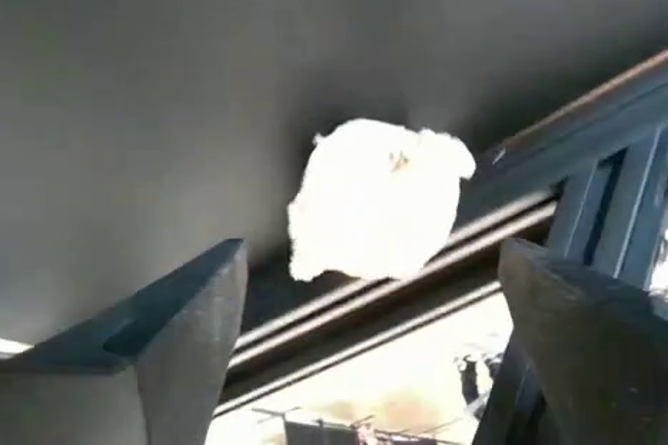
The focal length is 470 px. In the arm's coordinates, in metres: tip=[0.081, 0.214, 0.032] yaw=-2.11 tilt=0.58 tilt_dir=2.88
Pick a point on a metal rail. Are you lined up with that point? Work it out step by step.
Metal rail: pixel (630, 145)
Where the gripper would land: (358, 160)
Offset right in the image ≈ 0.084 m
Offset up in the image ≈ -0.006 m, after correcting for the viewing angle (in raw pixels, the point is above the landing spot)
Image right, in the arm's axes = (cos(yaw), sin(yaw)) = (cos(-2.11), sin(-2.11)) = (-0.513, -0.858)
Image up, in the arm's axes = (-sin(yaw), cos(yaw)) = (0.858, -0.513)
Move = offset right × image right + offset up × image up = 0.084 × (-0.513, -0.858) + (-0.006) × (0.858, -0.513) = (-0.048, -0.069) m
Goal = tip + move = (0.081, 0.214) + (-0.048, -0.069) = (0.033, 0.145) m
Length of the move = √((-0.048)² + (-0.069)²) = 0.084 m
Lined up (within 0.02 m)? 0.084 ≥ 0.02, so no
